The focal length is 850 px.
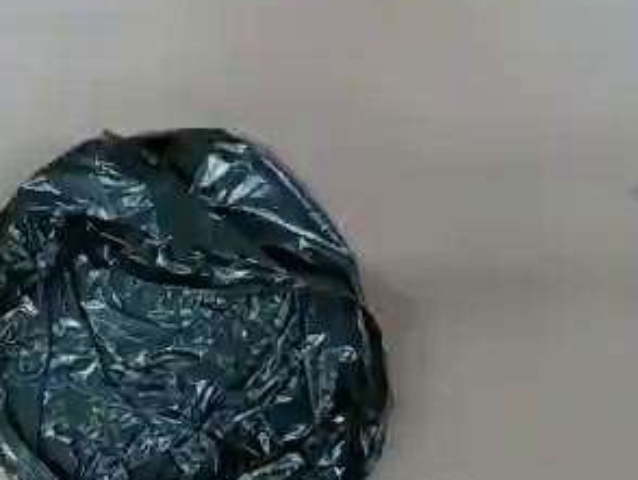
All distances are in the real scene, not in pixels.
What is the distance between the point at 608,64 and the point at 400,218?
7.60 inches

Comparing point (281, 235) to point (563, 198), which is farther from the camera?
point (563, 198)

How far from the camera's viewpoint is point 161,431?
677mm

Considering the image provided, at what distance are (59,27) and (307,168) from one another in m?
0.215

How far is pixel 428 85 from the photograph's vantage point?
646 mm

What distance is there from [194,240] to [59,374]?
0.656ft

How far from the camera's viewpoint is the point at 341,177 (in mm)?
655

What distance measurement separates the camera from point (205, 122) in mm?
635

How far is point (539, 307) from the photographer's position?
2.271 ft

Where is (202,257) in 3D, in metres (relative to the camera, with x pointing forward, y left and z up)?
(0.568, 0.080, -0.012)

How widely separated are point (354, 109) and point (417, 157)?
61 mm

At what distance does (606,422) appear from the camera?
718 mm

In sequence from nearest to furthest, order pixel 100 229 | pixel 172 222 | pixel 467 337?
pixel 172 222 < pixel 100 229 < pixel 467 337

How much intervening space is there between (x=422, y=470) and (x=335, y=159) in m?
0.269

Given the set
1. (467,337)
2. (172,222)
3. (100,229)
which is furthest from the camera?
(467,337)

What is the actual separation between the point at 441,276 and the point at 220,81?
0.231 meters

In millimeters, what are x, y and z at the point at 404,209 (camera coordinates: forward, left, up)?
(665, -65, 24)

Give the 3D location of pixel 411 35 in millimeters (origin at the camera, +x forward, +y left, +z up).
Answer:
(637, -67, 153)

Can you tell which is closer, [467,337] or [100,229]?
[100,229]

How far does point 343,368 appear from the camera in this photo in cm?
65.5

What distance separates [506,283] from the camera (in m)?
0.685

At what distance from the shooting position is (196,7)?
2.025 ft
